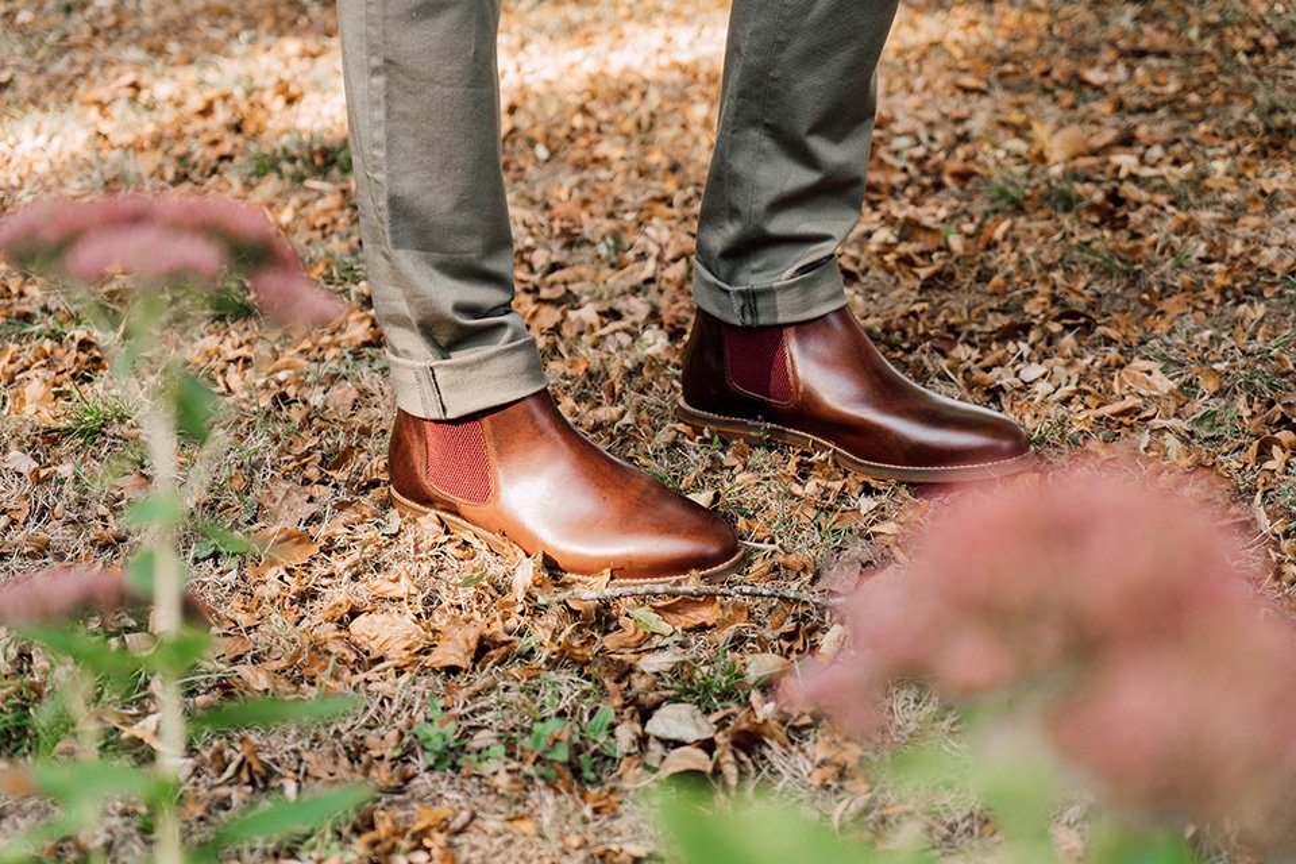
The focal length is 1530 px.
Q1. From the camera, how far is the leather upper @ 567,497? Roughly is fine.
A1. 111 cm

Q2. Guess how far the cuffed trouser hem @ 771,297 is from the lens. Roughly is fine.
A2. 121 cm

Q3. Determine whether the brown leather chelsea boot @ 840,402 is positioned at a distance of less than 60 cm from the camera. Answer yes or no.
A3. No

Q4. Quick sanity check: the boot sole @ 577,578 more than 66 cm out from the camera? Answer yes or no.
A4. Yes

